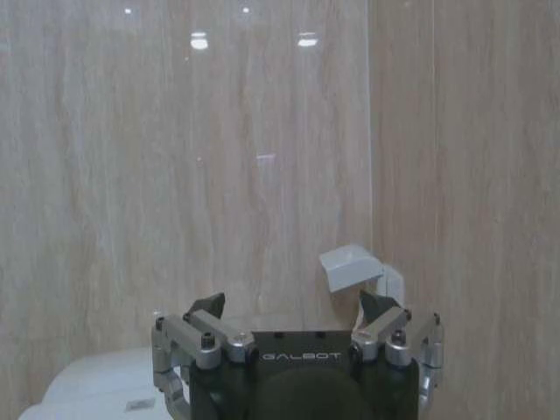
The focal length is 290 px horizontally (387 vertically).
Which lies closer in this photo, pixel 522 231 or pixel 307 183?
pixel 522 231

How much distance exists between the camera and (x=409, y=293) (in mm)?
538

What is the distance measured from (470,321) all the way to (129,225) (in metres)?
0.671

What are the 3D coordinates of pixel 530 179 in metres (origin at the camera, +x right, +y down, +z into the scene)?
(0.265, -0.025, 0.299)

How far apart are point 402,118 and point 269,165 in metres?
0.294

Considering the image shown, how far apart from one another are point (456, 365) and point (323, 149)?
41.3cm

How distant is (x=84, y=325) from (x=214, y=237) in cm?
33.8

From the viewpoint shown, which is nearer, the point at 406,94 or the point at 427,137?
the point at 427,137

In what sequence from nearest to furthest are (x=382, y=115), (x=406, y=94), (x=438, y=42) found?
(x=438, y=42), (x=406, y=94), (x=382, y=115)

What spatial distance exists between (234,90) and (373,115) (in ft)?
1.055

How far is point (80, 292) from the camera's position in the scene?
25.59 inches

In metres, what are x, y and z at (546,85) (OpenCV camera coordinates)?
(0.265, -0.094, 0.282)

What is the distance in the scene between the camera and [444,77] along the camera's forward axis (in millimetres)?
422

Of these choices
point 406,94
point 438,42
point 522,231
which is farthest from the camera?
point 406,94

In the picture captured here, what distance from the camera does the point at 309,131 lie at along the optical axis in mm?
667

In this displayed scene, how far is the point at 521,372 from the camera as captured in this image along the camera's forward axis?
0.316 m

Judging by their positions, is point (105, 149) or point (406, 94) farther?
point (105, 149)

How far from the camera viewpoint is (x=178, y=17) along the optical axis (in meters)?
0.637

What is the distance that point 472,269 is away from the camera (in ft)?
1.247

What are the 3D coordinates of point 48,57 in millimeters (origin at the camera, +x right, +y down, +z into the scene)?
(-512, -254, 624)

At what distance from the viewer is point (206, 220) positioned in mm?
664

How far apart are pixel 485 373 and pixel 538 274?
130mm

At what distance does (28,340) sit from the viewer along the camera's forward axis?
64.4 centimetres
